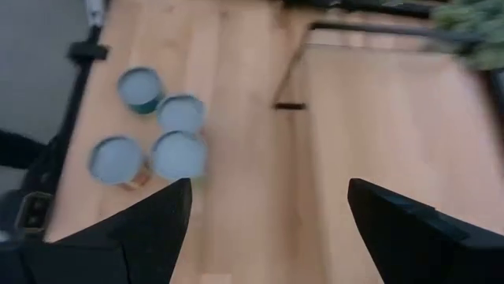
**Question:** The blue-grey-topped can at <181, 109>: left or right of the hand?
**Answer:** Left

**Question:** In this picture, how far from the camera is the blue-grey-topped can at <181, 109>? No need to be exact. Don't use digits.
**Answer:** Thirty-five centimetres

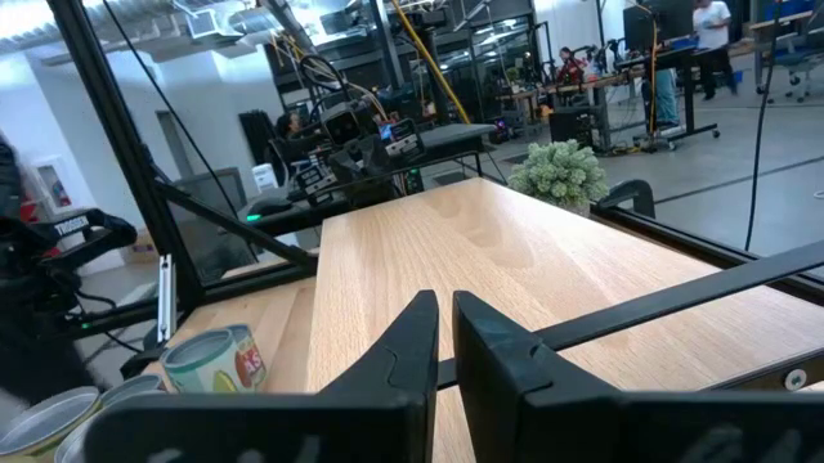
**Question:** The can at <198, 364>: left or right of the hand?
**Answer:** Left

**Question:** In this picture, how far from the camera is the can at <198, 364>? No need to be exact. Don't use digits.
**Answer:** Thirty-eight centimetres

